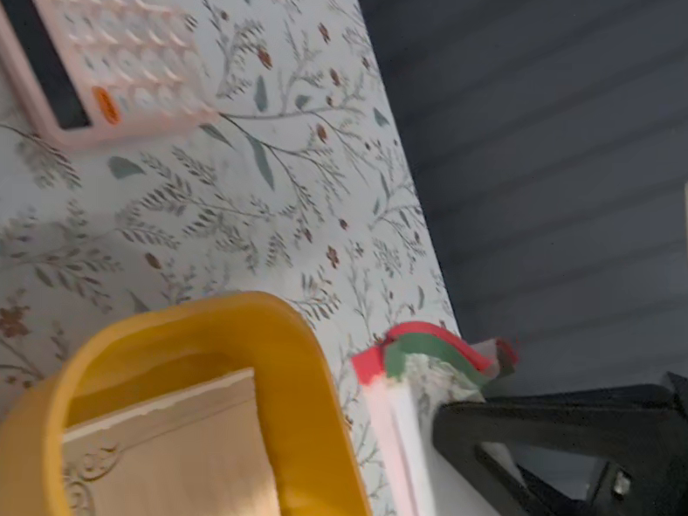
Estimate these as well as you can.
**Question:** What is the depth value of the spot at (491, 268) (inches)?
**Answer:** 27.7

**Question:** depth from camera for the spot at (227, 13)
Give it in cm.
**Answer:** 43.9

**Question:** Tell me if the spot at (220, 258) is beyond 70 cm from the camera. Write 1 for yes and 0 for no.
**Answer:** 0

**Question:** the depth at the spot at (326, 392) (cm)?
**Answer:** 29.6

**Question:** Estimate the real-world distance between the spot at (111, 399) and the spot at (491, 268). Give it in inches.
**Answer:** 20.8

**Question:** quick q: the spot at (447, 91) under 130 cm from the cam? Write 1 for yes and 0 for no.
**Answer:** 1

